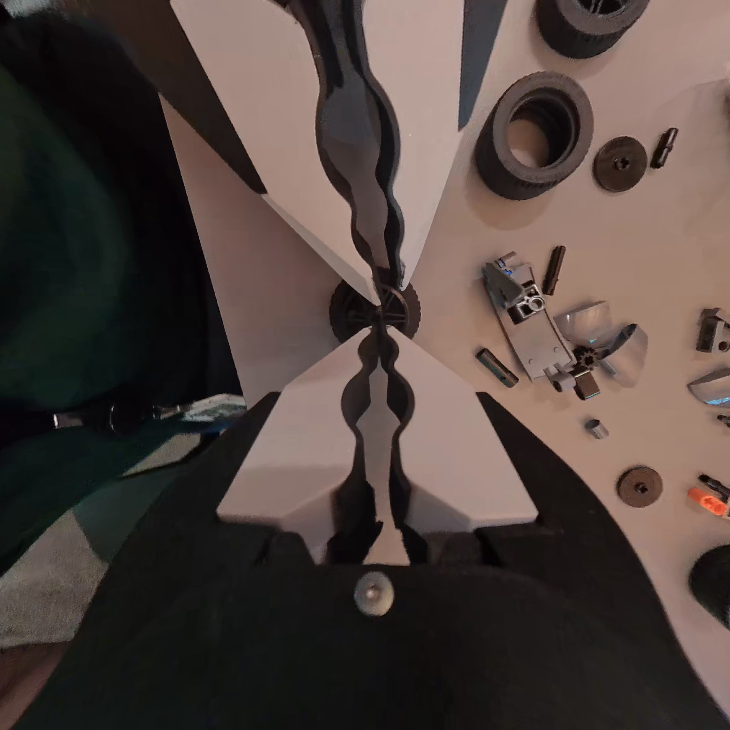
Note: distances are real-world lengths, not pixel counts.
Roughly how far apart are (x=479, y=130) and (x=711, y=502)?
0.23 metres

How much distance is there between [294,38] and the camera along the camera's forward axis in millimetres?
77

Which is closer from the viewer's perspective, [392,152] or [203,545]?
[203,545]

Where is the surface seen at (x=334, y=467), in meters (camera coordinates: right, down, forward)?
(-0.006, 0.022, 0.074)

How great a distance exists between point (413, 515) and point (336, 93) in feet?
0.59

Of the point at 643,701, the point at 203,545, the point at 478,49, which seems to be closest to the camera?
the point at 643,701

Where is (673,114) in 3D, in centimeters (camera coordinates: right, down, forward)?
(14.5, -11.7, 14.9)

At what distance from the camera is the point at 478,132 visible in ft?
0.51

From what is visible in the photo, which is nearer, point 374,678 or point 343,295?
point 374,678

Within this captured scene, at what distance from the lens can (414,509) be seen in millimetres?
72

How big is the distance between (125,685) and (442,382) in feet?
0.27

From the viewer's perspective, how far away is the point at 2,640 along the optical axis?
119.9 centimetres

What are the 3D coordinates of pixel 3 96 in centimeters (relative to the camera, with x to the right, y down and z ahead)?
(-17.8, -13.4, 17.4)

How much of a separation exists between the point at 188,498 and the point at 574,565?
0.234 feet

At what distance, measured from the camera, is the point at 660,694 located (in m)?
0.04

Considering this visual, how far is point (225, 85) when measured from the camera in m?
0.08

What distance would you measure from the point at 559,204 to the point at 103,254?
251 mm

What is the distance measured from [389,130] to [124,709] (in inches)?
5.00

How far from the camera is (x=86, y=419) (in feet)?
0.67

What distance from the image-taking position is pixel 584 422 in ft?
0.58

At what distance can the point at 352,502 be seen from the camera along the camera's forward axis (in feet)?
0.25

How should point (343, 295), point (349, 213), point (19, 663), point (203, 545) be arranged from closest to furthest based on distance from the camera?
point (203, 545) → point (349, 213) → point (343, 295) → point (19, 663)
